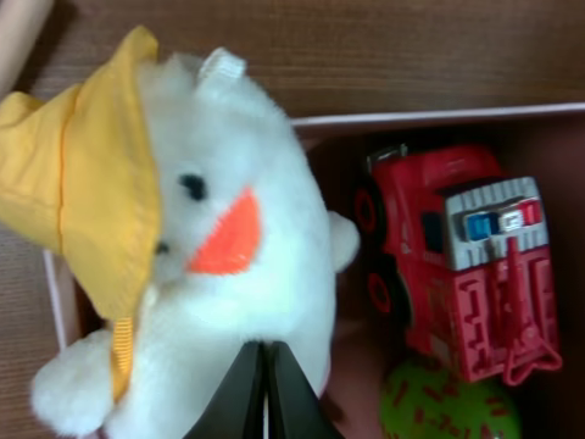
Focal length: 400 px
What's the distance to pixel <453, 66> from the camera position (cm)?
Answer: Seen from the camera, pixel <453, 66> lies at a depth of 21.4 cm.
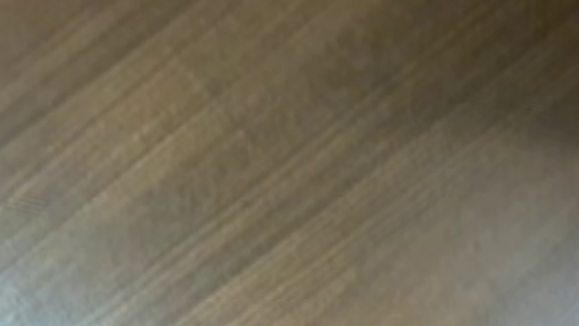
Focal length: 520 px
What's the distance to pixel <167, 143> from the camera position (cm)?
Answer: Seen from the camera, pixel <167, 143> lies at a depth of 25.0 cm.
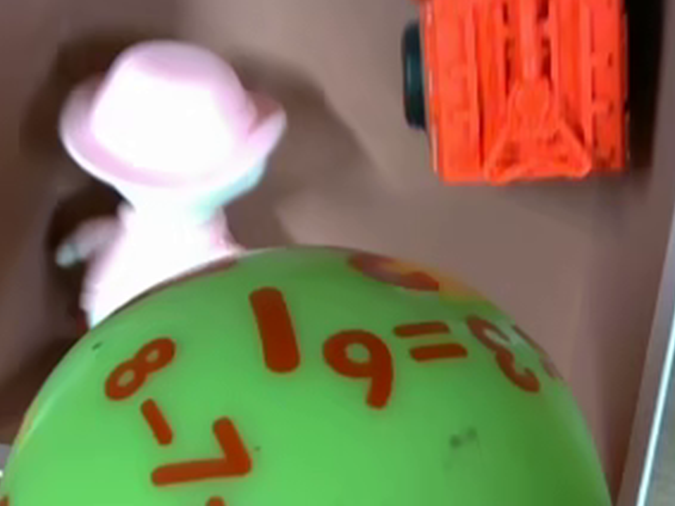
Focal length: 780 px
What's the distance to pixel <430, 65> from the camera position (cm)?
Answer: Seen from the camera, pixel <430, 65> lies at a depth of 19.2 cm.
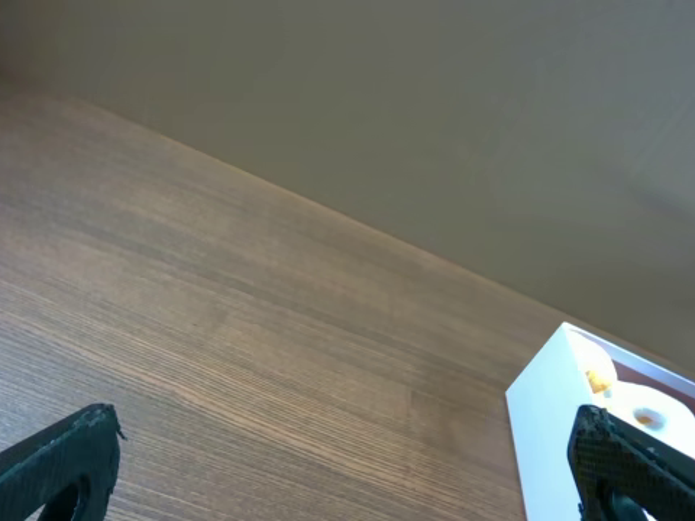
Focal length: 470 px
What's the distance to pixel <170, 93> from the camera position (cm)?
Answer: Seen from the camera, pixel <170, 93> lies at a depth of 58.0 cm.
